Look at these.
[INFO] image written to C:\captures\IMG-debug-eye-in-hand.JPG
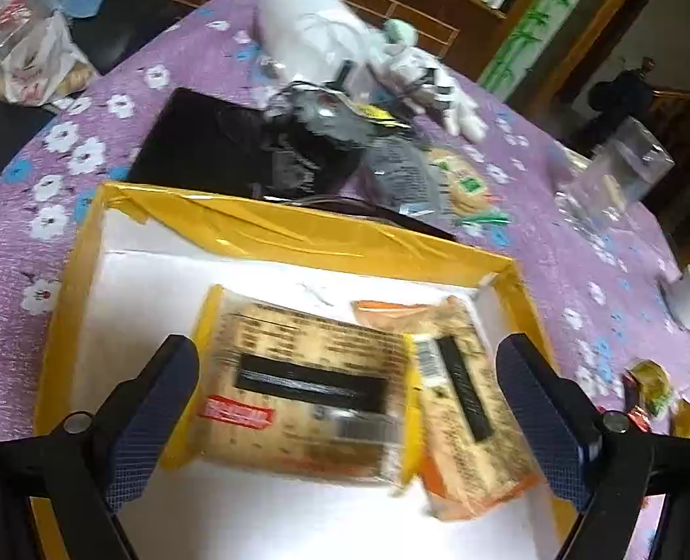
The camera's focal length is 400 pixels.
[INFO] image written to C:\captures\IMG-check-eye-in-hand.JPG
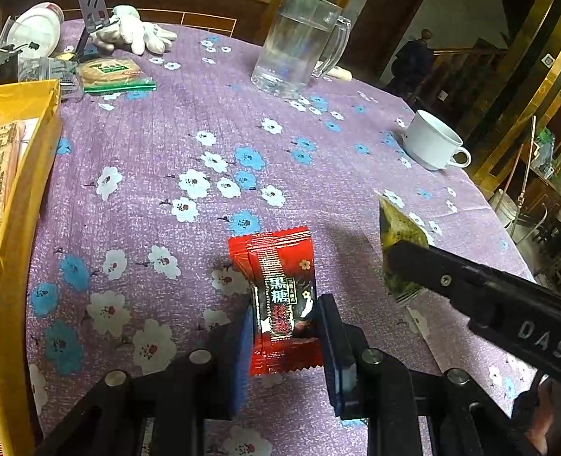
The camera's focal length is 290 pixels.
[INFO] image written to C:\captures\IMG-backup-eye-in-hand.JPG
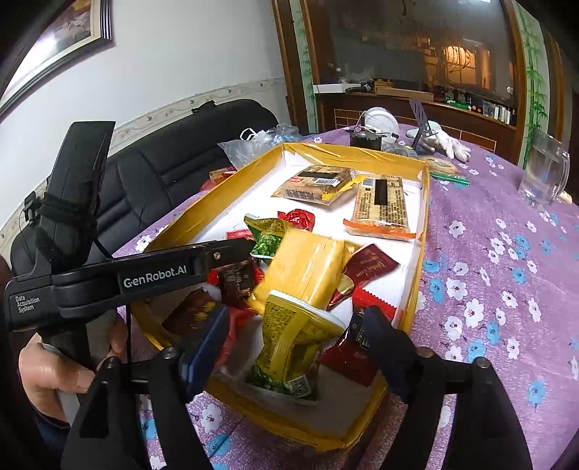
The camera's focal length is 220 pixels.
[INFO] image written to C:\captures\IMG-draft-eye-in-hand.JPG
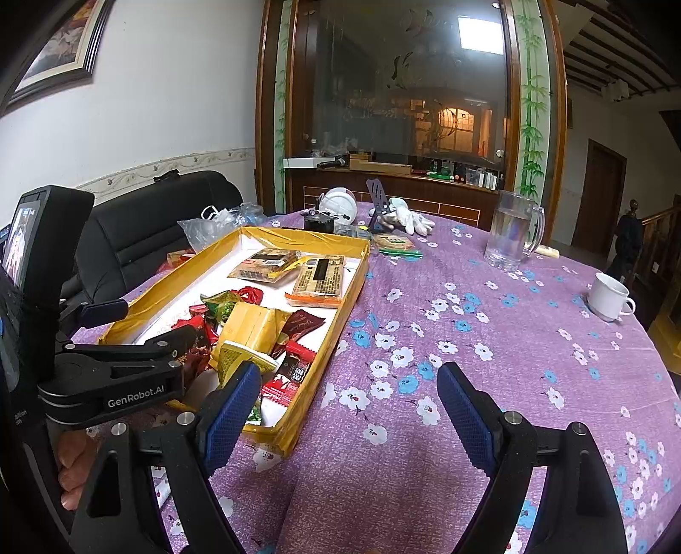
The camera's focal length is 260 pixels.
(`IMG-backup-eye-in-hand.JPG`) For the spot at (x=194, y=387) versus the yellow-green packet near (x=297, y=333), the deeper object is the yellow-green packet near (x=297, y=333).
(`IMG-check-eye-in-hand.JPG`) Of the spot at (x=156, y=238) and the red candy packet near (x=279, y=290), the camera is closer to the red candy packet near (x=279, y=290).
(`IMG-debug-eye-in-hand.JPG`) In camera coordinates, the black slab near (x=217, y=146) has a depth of 9.2 inches.
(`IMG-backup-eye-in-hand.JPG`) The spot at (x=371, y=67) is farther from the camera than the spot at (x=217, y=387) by 35.0 inches.
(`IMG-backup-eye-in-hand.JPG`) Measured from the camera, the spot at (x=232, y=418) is 4.2 inches away.
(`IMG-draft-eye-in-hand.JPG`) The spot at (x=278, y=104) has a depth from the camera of 53.2 inches.
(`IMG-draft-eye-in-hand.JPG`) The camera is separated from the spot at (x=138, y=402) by 3.5 inches.
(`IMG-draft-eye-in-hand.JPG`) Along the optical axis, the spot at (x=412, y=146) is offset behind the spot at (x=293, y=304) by 37.4 inches.
